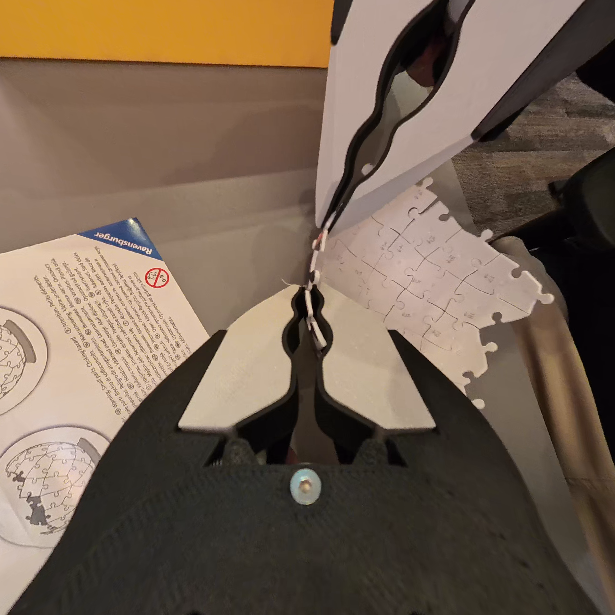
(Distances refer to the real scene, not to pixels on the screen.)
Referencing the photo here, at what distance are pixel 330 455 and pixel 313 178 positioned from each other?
7.46 inches

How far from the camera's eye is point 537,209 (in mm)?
1443

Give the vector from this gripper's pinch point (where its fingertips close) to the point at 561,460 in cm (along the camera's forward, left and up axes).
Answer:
(9.1, -23.1, -14.9)

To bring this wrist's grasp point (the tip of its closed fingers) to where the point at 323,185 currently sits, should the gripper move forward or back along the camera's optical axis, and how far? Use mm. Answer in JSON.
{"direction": "back", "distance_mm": 29}

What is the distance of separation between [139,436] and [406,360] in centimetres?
7.5

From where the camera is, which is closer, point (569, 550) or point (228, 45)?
point (228, 45)

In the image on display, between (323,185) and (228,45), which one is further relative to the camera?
(228,45)

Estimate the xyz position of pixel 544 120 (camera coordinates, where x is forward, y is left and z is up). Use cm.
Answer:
(163.5, -150.1, 118.2)

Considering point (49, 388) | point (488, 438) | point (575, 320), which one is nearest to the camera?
point (488, 438)

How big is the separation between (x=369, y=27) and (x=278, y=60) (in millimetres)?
146

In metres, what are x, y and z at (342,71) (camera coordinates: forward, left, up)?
(0.092, -0.013, 0.084)

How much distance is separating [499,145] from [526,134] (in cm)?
28.5

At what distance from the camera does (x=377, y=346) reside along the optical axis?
8.7cm

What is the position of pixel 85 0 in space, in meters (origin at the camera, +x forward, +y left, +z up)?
(0.128, 0.110, 0.153)

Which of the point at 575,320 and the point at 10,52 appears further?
the point at 575,320

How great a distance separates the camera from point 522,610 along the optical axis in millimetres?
36

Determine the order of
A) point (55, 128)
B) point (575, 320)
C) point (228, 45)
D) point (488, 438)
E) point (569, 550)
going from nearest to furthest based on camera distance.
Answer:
1. point (488, 438)
2. point (55, 128)
3. point (228, 45)
4. point (569, 550)
5. point (575, 320)

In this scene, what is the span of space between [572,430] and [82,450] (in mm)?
366

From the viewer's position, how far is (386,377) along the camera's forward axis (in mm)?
76

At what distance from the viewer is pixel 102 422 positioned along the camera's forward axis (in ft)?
0.41

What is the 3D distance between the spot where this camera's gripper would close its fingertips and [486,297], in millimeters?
110

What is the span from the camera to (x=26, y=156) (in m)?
0.14

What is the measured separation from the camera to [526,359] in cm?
24.9

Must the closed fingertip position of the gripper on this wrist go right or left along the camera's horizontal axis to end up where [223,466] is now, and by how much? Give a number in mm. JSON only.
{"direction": "left", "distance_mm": 17}

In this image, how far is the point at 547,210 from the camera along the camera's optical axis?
4.826ft

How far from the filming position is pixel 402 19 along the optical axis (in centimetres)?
8.3

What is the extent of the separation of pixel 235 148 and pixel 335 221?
0.11 m
